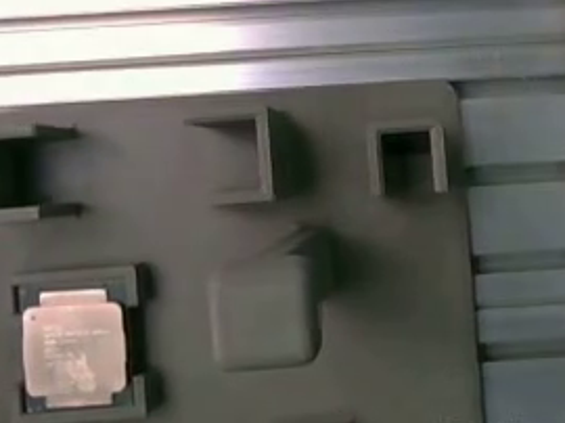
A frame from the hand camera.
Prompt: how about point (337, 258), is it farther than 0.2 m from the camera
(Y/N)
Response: Y

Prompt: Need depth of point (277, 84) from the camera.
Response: roughly 37.8 cm

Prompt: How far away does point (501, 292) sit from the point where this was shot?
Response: roughly 36.8 cm

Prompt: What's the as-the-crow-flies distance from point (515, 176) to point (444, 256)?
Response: roughly 4.8 cm

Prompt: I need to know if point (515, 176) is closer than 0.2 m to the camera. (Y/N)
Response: N

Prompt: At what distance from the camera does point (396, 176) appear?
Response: roughly 35.7 cm

